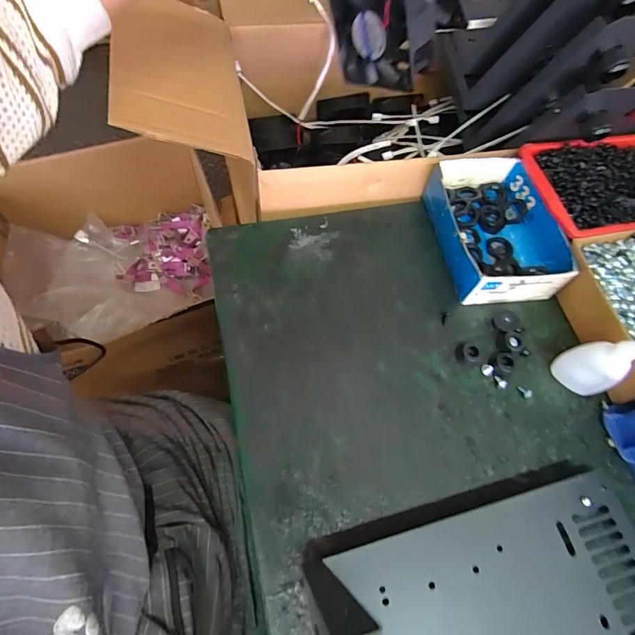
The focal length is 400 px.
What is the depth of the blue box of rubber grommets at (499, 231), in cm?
44.0
